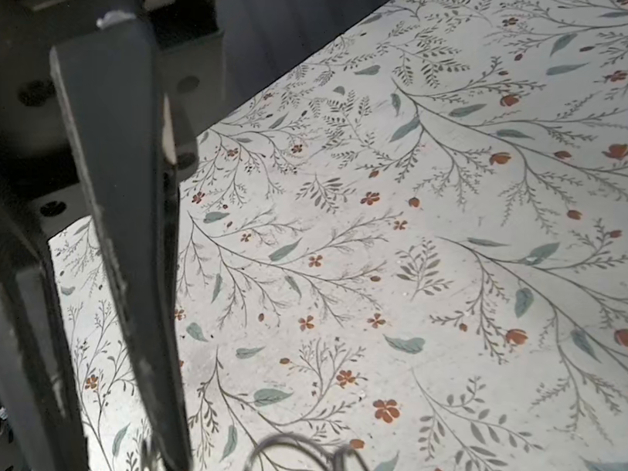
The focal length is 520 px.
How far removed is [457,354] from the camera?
39.7 centimetres

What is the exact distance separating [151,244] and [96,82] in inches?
1.24

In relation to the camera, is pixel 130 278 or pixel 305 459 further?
pixel 305 459

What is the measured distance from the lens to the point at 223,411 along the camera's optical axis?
415mm

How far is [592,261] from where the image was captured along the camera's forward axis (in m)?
0.416

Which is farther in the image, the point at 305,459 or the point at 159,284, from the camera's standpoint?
the point at 305,459

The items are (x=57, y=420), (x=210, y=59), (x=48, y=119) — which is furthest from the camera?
(x=210, y=59)

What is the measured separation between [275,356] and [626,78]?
36.0 centimetres

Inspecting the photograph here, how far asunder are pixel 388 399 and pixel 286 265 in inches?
6.02

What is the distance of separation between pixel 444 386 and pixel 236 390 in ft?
0.492

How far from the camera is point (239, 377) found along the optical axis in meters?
0.432

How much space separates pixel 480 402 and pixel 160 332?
317 mm

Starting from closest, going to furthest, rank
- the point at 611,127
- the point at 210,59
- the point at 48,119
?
the point at 48,119 → the point at 210,59 → the point at 611,127

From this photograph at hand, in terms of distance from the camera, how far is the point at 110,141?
0.299 ft

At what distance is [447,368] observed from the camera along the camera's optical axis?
15.43 inches

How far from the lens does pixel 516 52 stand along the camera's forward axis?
0.592m

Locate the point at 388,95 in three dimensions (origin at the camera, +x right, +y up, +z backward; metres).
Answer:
(0.073, 0.146, -0.620)

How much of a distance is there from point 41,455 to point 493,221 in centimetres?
42.0

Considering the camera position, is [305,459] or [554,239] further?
[554,239]

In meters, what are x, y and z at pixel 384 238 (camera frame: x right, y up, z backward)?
(0.052, -0.002, -0.484)

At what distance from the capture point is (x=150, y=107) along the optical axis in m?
0.094

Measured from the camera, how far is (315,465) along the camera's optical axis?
368 millimetres

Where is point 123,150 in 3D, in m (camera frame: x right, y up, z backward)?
(-0.036, 0.015, -0.092)
